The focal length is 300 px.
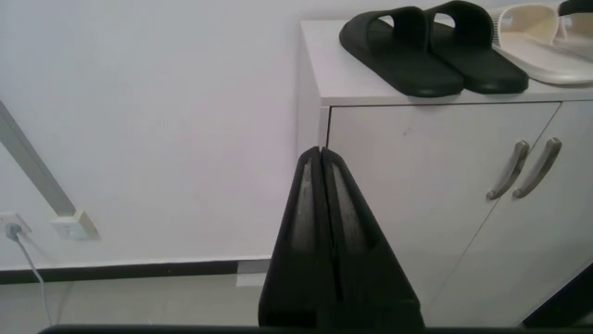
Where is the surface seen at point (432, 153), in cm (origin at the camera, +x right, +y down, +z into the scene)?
(14.1, -1.6, 31.1)

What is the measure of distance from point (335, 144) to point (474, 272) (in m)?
0.379

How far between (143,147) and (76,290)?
0.521m

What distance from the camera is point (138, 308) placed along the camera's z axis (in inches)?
30.52

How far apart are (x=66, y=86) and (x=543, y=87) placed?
65.0cm

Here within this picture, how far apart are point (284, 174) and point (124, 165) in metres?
0.317

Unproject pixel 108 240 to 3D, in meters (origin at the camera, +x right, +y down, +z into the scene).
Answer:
(-0.453, 0.173, 0.725)

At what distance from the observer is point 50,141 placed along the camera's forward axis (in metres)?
0.546

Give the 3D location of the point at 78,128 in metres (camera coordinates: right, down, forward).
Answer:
(-0.389, -0.073, 0.535)

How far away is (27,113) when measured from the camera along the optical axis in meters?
0.512

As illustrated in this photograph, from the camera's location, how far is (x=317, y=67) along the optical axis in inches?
11.88

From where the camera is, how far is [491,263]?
47.7 centimetres

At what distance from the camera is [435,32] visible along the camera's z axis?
35.5 centimetres

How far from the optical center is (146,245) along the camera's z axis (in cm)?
74.7

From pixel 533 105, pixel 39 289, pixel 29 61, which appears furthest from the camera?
pixel 39 289

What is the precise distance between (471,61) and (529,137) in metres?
0.104

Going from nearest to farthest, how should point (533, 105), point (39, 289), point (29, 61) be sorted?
point (533, 105) < point (29, 61) < point (39, 289)

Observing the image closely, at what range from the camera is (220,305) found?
0.791 metres

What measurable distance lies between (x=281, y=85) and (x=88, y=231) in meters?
0.552

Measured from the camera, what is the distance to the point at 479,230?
412 mm

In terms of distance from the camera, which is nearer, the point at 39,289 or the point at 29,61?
the point at 29,61

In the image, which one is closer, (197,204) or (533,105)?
(533,105)

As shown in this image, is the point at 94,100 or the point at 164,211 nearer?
the point at 94,100
